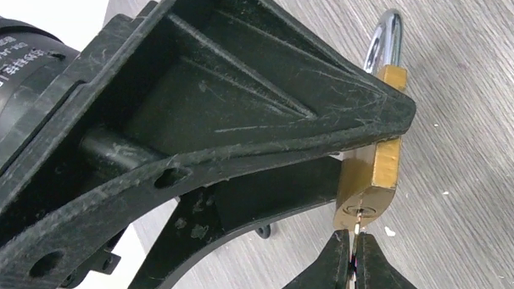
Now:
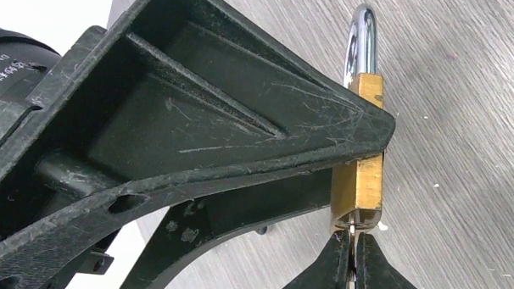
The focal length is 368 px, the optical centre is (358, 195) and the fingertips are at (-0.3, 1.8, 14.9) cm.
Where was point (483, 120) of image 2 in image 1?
[495, 129]
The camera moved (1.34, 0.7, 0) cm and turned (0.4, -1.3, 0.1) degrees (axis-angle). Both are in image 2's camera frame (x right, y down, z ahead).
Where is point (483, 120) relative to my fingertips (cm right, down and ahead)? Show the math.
Same point in image 1: (495, 129)
Lens distortion: small
With the camera's turn undone = (495, 129) rotated by (-0.4, 1.3, -0.1) degrees = (504, 131)
Shift in x = 504 - 483 = 21 px
Pixels from centre = 504 - 358 = 146 px
Depth = (focal length * move right - pixels from centre * move ahead) / shift = (368 * 1.34 - 146 * 0) / 21 = (493.12 - 0) / 21 = 493.12 / 21 = 23.5 cm
Right of the camera = (x - centre x) * depth / focal length = (483 - 358) * 23.5 / 368 = 8.0 cm
Down from the camera = (y - centre y) * depth / focal length = (120 - 195) * 23.5 / 368 = -4.8 cm
Offset = (right, down, depth) - fingertips = (8.0, -4.8, 23.5) - (-0.3, 1.8, 14.9) = (8.3, -6.6, 8.6) cm
If I closed now, would that point be between the fingertips? no
